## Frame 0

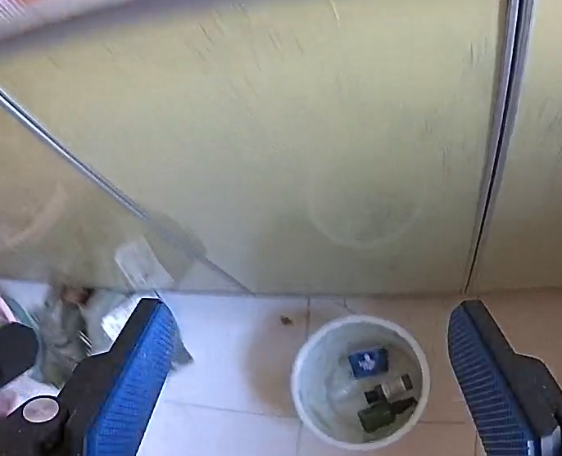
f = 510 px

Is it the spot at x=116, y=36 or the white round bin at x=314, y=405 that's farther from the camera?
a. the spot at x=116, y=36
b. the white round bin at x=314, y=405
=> b
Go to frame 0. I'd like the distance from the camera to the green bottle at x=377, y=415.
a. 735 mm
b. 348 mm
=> a
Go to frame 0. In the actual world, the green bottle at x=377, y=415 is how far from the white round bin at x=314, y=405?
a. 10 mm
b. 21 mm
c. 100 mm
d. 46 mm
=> c
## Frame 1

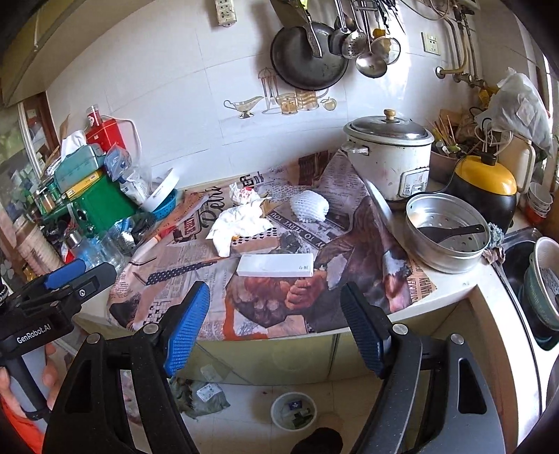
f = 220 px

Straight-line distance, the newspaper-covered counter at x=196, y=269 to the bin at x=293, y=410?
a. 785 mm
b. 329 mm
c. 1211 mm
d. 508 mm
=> a
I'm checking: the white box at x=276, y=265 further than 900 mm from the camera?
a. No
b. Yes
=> a
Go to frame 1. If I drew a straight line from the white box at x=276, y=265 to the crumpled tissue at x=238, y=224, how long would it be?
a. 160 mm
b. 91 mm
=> a
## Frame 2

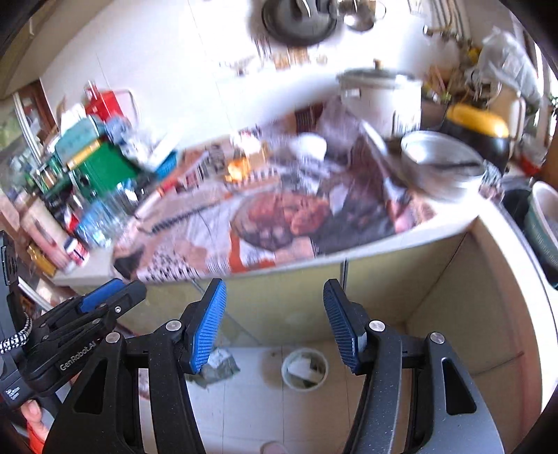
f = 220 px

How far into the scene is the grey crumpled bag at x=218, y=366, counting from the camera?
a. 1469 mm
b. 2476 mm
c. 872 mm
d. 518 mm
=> c
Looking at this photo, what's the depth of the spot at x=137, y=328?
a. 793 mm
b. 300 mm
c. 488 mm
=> a
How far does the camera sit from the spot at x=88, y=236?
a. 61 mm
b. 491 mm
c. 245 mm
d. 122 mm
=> b
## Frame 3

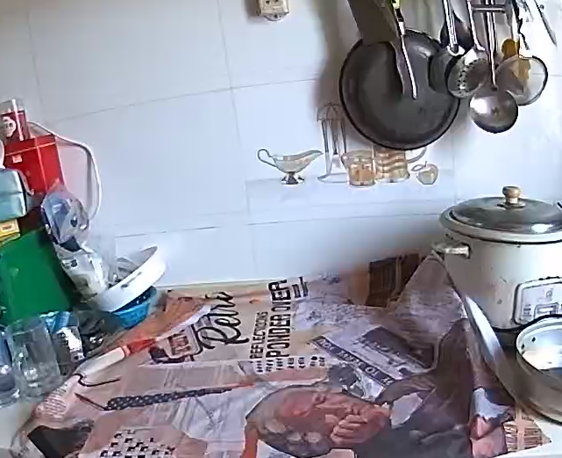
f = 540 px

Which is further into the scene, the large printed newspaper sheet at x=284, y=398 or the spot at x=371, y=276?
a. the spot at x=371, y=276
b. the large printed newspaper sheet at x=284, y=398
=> a
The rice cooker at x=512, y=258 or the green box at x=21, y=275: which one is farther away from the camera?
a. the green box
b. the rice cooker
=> a
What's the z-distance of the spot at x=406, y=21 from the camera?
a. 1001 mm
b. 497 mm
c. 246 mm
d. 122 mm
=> a
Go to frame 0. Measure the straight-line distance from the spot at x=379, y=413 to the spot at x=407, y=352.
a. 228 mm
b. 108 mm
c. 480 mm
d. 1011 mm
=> b
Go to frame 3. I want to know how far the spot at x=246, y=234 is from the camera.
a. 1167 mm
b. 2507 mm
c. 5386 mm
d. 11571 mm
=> a
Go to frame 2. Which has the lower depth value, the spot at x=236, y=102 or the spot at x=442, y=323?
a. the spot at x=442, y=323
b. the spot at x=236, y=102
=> a
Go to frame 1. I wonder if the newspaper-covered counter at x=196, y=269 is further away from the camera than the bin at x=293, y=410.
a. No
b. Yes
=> a
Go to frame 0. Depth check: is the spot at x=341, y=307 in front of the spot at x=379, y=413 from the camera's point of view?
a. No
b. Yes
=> a
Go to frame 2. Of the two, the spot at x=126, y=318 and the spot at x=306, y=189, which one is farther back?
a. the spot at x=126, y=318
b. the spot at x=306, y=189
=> a
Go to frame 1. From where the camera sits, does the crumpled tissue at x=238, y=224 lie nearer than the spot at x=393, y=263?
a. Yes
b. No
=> b
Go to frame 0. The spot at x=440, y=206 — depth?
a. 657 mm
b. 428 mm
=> b
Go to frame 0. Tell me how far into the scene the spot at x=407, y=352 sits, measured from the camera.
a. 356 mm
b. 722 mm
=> b
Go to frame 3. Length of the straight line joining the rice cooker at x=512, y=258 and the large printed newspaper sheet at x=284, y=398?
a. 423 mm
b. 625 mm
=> a
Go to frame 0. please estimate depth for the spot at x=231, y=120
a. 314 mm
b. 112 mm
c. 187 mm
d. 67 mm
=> a
